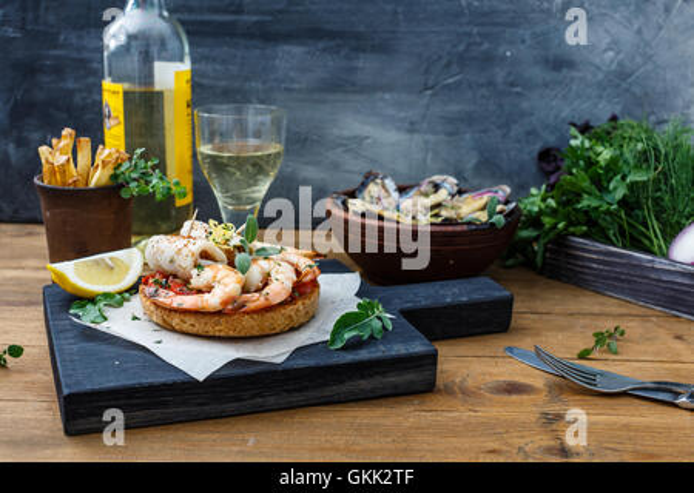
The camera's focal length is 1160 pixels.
**Question:** Which is more close to camera, the wine glass or the wooden plank at column 227, row 385?
a: the wooden plank b: the wine glass
**Answer:** a: the wooden plank

**Question:** In the real world, how long is the round toasted bread slice?
a: 24.0 cm b: 16.2 cm c: 11.0 cm
**Answer:** c: 11.0 cm

**Question:** How wide do my fingers need to spread to hold the wine glass?
a: 29.8 cm b: 7.2 cm c: 14.7 cm
**Answer:** b: 7.2 cm

**Question:** Measure the straight-line distance from the white napkin at column 230, row 350 to the lemon wedge at column 99, row 273.
a: 10.7 cm b: 21.3 cm c: 15.1 cm
**Answer:** c: 15.1 cm

**Question:** Which sits closer to the camera, the brown ceramic bowl at column 441, row 245 or the white napkin, in this frame?
a: the white napkin b: the brown ceramic bowl
**Answer:** a: the white napkin

